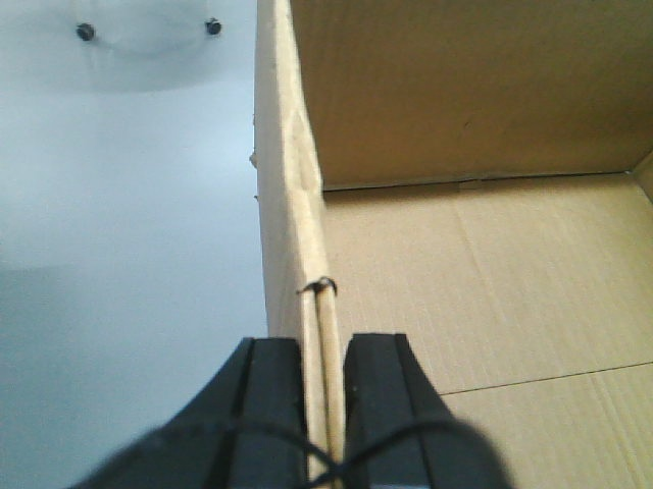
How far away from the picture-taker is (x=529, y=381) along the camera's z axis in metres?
0.307

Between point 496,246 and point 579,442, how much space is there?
0.127 m

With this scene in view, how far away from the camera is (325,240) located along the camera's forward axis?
36.6 centimetres

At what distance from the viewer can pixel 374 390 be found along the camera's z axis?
3.69 inches

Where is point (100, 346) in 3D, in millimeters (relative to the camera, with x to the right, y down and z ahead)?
(-474, 276, 1123)

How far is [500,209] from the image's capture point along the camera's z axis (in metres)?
0.365

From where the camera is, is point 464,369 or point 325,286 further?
point 464,369

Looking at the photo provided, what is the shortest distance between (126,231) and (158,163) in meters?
0.224

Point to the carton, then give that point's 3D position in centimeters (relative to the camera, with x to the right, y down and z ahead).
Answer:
(479,265), at (11.0, 2.9, 34.0)

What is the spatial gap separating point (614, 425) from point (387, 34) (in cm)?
26.0

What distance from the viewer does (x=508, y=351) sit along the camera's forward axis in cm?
31.3

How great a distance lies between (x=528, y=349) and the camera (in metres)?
0.316

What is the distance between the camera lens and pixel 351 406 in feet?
0.312

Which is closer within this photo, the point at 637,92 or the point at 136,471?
the point at 136,471

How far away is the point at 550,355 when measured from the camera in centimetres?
31.8

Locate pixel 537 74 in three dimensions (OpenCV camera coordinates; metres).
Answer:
(0.125, -0.083, 0.286)

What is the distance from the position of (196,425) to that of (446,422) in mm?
40

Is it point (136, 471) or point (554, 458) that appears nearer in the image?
point (136, 471)
